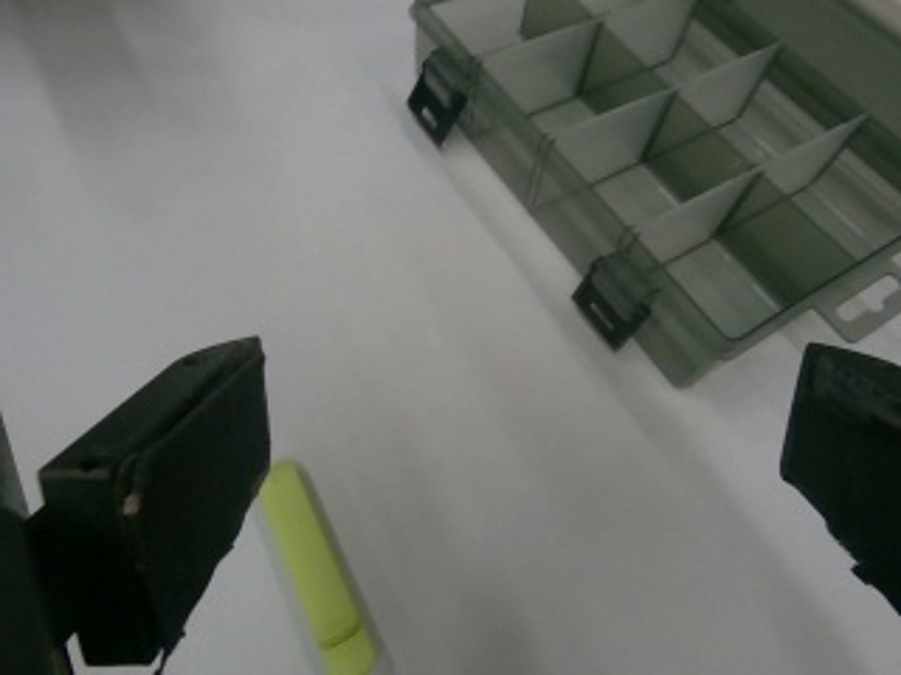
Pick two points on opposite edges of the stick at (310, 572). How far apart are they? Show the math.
Real size ≈ 1.6 cm
Opposite edges: (287, 582), (342, 559)
Size in pixels = √((342 - 287)² + (582 - 559)²) = 60 px
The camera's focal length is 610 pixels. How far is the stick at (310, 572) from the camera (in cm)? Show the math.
Depth = focal length × real size / size in pixels = 610 × 1.6 / 60 = 16.3 cm
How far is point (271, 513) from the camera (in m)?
0.18
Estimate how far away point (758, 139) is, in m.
0.29
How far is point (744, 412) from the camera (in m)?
0.22
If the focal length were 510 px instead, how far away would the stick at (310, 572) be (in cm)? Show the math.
Depth = focal length × real size / size in pixels = 510 × 1.6 / 60 = 13.6 cm
